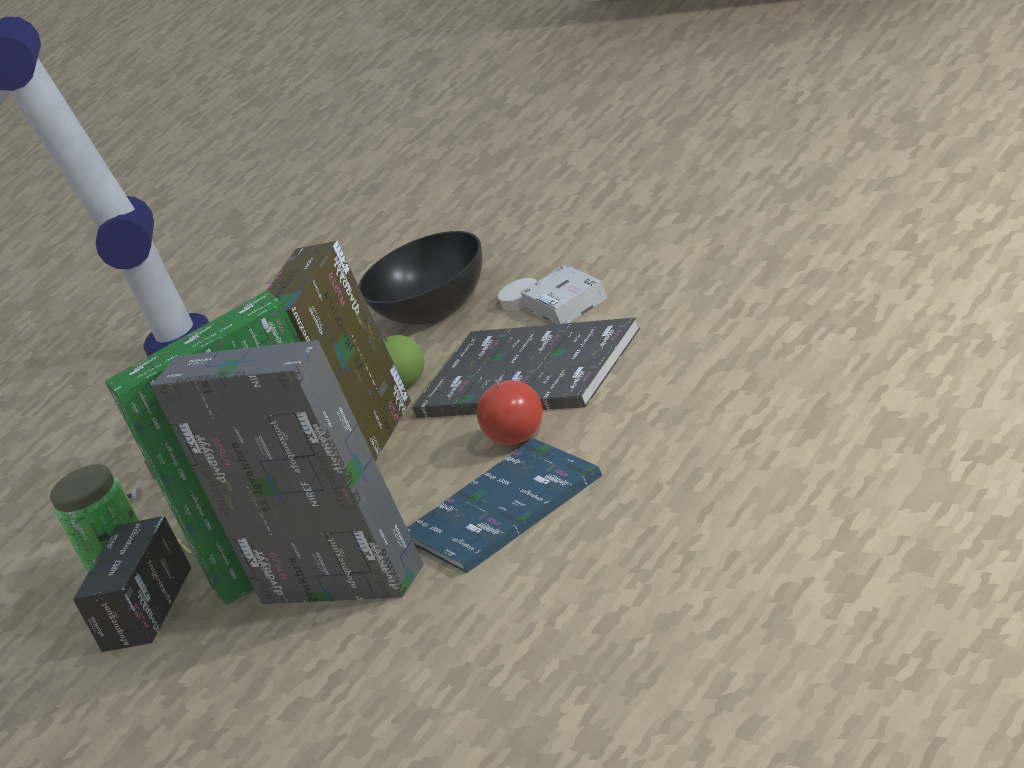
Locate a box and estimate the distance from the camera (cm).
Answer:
[564,295], 315.7 cm

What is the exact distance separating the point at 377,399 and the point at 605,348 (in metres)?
0.270

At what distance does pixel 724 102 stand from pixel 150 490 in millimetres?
940

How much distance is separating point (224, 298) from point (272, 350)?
0.917m

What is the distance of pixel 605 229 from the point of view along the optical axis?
3.335 meters

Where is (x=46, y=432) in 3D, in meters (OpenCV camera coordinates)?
(-0.602, 0.063, 3.437)

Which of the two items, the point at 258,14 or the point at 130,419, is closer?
the point at 130,419

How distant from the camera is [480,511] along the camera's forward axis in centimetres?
282.9

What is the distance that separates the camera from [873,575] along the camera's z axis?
8.154ft

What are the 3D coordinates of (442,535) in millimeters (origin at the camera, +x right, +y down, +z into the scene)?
(-74, 161, 2816)

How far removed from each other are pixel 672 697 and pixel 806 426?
430mm

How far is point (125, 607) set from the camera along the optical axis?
2.854 metres

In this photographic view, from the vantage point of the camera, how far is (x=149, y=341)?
3.473 m

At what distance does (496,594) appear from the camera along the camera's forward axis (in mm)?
2701

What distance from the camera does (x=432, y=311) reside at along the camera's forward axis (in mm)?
3246

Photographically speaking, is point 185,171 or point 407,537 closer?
point 407,537

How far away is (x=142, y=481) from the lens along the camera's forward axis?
321.5 centimetres

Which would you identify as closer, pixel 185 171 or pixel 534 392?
pixel 534 392
